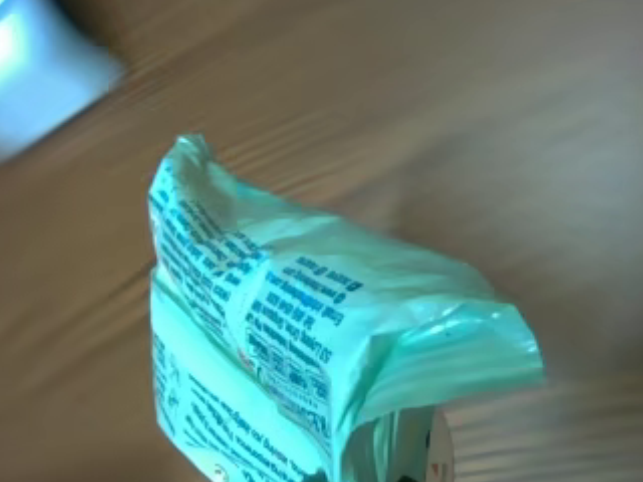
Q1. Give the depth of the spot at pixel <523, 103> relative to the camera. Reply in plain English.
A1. About 27.8 cm from the camera.

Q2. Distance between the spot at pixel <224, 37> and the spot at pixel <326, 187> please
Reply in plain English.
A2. About 9.8 cm.

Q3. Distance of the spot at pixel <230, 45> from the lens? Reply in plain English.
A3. Roughly 34.1 cm from the viewpoint.

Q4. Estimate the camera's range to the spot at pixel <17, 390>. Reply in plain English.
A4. 39.4 cm from the camera.

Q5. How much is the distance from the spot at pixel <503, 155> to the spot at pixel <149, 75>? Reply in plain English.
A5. About 19.6 cm apart.

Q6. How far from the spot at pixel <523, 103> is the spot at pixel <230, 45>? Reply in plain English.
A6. About 15.2 cm apart.

